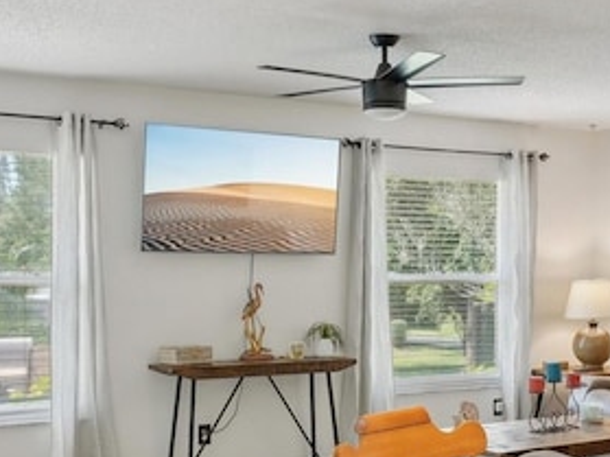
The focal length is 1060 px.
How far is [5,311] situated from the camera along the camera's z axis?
6052 mm

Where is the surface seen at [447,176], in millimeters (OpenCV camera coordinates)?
(1002, -369, 7395)

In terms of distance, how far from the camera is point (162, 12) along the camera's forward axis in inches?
180

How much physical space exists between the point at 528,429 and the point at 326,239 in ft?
7.08

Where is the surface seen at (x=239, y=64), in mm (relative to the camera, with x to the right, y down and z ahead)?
(-335, -854, 5632)

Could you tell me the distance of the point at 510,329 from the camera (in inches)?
296

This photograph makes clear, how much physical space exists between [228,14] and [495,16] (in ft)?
3.72

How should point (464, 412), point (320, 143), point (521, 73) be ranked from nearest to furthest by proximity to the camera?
point (464, 412)
point (521, 73)
point (320, 143)

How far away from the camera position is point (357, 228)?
6.93m

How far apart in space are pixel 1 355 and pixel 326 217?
213 cm

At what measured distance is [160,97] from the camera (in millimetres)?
6439

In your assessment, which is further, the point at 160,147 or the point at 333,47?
the point at 160,147

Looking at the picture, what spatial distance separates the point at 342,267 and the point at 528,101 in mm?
1618

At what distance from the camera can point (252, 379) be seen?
21.8 ft

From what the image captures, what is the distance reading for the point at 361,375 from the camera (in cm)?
682

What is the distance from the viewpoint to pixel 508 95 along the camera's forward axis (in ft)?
20.9

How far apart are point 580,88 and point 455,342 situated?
2.19m

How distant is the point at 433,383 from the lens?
7.30 metres

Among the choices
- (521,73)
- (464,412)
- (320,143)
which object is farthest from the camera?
(320,143)

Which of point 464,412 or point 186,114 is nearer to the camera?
point 464,412

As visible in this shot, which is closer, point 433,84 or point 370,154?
point 433,84

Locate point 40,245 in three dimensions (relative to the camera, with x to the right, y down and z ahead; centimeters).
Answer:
(-148, 10, 613)

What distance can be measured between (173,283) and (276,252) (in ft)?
2.20
